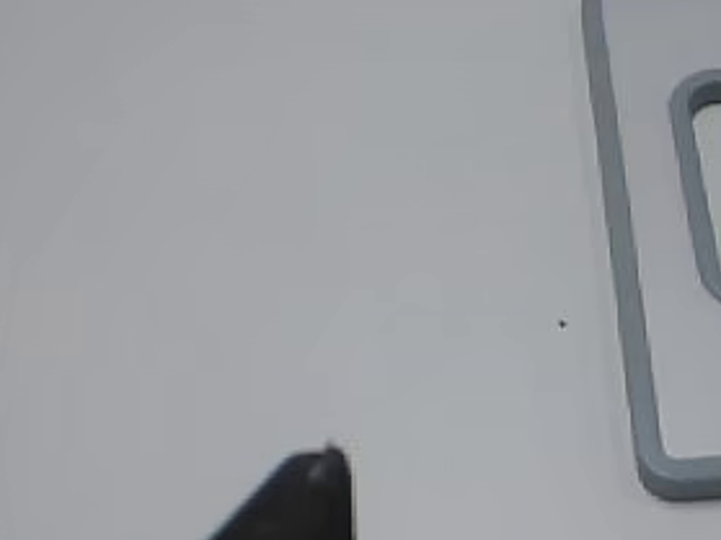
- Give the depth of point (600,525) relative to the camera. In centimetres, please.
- 37.2 cm
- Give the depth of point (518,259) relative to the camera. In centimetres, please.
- 43.8 cm
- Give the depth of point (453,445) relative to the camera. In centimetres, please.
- 39.7 cm
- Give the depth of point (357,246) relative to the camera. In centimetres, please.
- 45.3 cm
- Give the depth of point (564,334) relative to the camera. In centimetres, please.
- 41.5 cm
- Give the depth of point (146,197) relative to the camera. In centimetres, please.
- 48.5 cm
